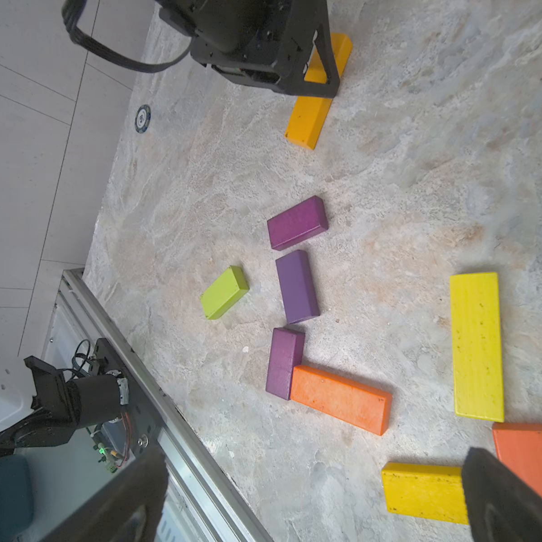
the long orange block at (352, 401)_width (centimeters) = 3.3
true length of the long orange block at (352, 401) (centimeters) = 9.2
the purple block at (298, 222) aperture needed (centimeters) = 3.3
